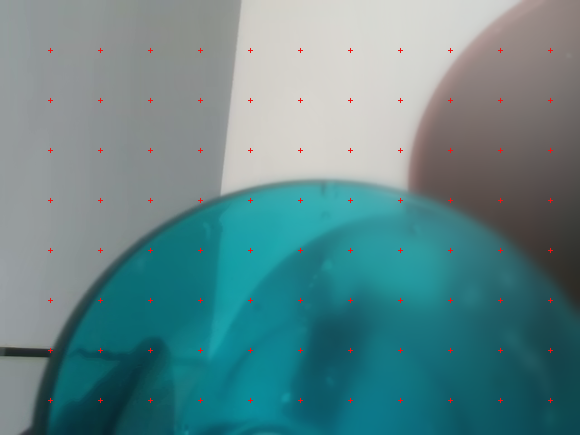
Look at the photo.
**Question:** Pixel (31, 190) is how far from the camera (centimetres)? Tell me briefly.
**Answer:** Around 32.4 centimetres.

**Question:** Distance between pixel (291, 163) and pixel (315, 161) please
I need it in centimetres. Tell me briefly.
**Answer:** 1.8 centimetres or so.

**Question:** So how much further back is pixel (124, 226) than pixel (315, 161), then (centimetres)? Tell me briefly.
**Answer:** 7.5 centimetres behind.

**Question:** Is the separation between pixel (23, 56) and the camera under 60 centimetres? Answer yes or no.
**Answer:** Yes.

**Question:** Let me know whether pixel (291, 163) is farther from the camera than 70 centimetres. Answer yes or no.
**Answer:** No.

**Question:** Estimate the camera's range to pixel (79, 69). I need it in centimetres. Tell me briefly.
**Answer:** Maybe 33.7 centimetres.

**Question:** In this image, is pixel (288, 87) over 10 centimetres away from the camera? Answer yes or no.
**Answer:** Yes.

